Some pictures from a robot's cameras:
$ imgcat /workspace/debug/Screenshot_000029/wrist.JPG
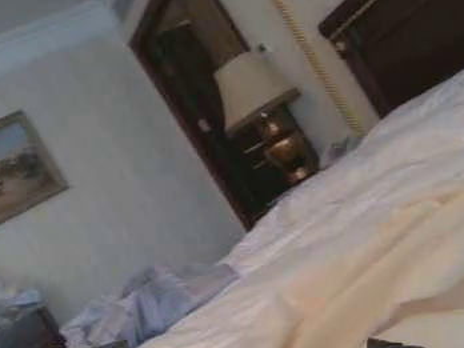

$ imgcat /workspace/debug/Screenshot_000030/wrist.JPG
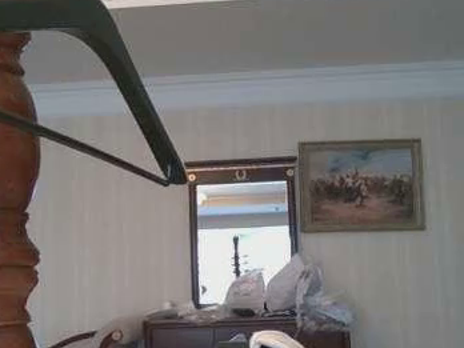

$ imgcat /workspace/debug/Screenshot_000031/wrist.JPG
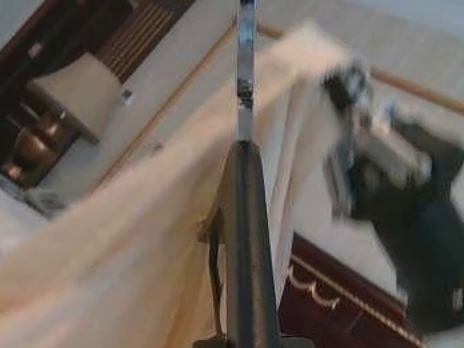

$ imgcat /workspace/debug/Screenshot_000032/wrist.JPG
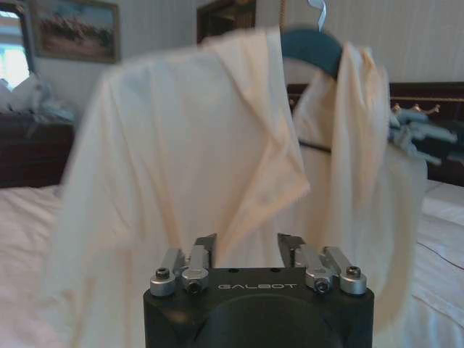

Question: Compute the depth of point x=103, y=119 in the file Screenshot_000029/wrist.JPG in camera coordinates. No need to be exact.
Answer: roughly 3.8 meters

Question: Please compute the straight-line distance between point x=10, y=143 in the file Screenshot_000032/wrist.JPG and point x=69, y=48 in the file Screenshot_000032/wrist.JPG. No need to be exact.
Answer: roughly 1.2 meters

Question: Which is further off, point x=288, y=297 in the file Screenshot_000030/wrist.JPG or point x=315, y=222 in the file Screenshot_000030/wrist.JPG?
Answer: point x=315, y=222 in the file Screenshot_000030/wrist.JPG

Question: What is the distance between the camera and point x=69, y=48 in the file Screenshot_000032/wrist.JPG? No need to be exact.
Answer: roughly 2.8 meters

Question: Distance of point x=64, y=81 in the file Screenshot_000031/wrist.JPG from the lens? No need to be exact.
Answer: roughly 2.5 meters

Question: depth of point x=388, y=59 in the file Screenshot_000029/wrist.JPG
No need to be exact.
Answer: roughly 2.3 meters

